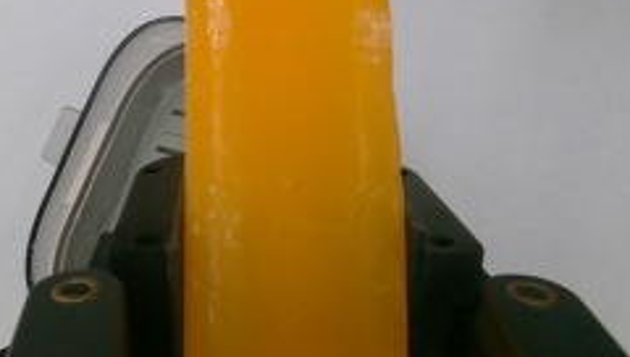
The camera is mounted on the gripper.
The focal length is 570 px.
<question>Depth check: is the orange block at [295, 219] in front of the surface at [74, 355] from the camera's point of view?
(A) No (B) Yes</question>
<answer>A</answer>
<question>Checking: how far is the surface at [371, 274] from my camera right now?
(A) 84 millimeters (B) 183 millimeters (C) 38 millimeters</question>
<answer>A</answer>
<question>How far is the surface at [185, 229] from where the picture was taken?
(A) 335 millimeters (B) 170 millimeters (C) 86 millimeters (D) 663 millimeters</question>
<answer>C</answer>
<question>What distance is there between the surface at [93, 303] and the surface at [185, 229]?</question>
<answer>20 millimeters</answer>
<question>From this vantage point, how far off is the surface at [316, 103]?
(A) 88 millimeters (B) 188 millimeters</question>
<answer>A</answer>
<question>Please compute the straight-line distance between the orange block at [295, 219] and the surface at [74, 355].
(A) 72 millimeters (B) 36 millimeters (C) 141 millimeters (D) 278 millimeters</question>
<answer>B</answer>
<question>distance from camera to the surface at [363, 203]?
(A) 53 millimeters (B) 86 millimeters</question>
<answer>B</answer>
